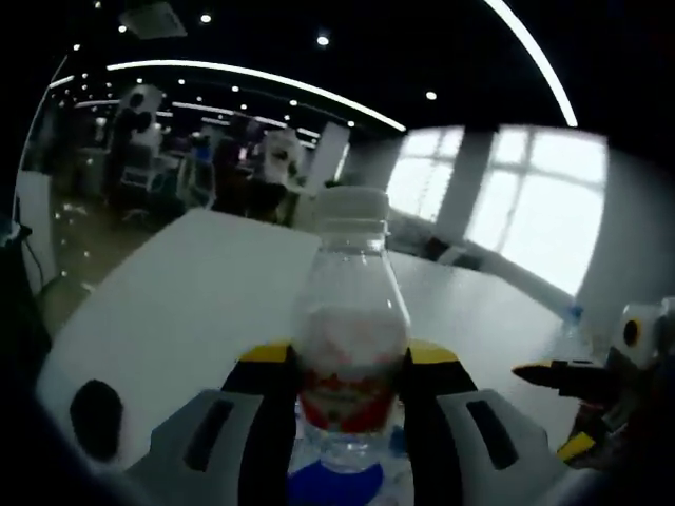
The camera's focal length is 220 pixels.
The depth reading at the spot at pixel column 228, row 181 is 2.02 m.
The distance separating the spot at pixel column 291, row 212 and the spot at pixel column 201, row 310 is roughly 2.83 m.
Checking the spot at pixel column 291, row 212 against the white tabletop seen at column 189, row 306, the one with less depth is the white tabletop seen at column 189, row 306.
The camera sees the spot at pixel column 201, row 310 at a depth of 0.32 m.
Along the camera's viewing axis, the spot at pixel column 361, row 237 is 0.09 m out.
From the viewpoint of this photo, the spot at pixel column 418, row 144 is 3.88 m away.
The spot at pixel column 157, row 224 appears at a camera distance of 2.11 m.
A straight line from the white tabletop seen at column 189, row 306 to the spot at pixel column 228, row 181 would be 2.11 m long.
